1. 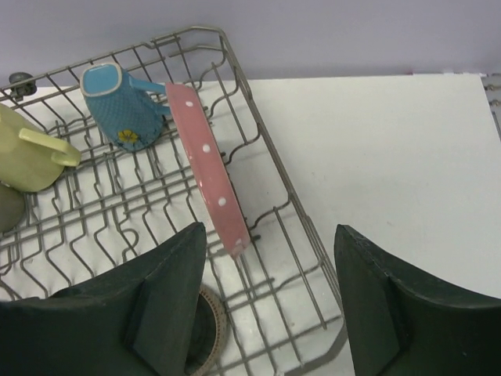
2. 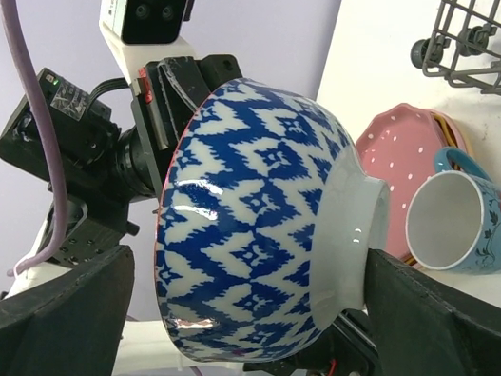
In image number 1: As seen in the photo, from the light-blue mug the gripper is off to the right.
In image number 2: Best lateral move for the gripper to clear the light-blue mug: left.
